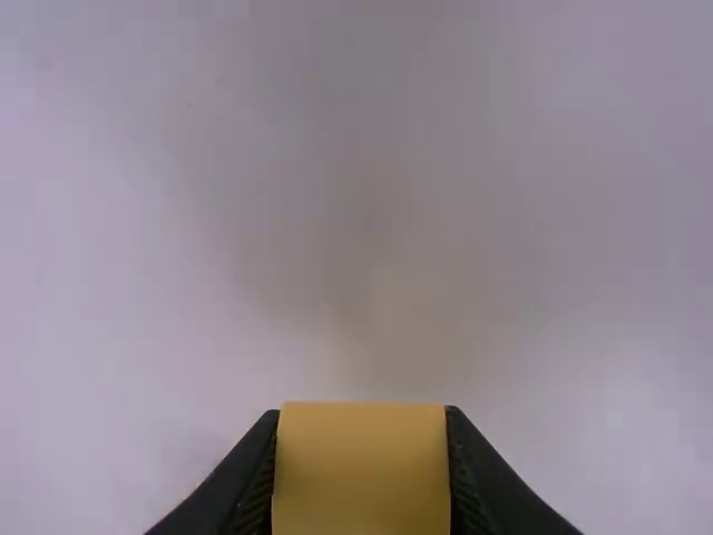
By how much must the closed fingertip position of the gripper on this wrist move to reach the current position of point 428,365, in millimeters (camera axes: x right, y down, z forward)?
(20, -8, 33)

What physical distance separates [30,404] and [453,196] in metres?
0.179

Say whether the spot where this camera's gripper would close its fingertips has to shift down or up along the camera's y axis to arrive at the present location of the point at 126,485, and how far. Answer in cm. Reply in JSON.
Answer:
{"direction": "down", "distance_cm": 5.7}

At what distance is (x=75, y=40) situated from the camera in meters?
0.100

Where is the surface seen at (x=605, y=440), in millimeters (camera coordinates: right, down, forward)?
(75, 51, 131)

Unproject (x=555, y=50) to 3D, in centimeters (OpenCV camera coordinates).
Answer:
(3.9, -4.4, 8.5)

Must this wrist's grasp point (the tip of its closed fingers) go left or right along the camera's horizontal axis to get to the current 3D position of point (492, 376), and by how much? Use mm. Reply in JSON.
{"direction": "right", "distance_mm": 38}

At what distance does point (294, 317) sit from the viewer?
0.418 feet

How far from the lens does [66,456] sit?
183 millimetres

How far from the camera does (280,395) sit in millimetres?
144

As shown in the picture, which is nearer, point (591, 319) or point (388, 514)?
point (388, 514)

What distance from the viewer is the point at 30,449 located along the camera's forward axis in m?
0.185

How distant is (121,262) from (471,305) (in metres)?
0.101

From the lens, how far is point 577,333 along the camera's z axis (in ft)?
0.377

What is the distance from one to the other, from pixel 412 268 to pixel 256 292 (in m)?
0.045

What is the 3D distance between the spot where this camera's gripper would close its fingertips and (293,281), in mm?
46

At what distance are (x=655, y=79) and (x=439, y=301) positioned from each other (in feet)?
0.219

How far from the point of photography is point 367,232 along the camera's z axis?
111 millimetres

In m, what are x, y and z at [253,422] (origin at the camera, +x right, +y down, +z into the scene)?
(-0.037, 0.053, 0.153)

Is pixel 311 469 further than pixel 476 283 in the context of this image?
No

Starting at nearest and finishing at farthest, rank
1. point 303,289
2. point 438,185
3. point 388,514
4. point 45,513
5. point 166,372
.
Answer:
point 388,514 → point 438,185 → point 303,289 → point 166,372 → point 45,513

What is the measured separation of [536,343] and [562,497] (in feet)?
0.216

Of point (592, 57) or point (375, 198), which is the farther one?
point (375, 198)

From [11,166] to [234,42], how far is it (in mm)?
75

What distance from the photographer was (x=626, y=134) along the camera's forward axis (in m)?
0.090

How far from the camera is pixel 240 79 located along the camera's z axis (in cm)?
9.8

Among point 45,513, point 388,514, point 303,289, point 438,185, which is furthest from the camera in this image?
point 45,513
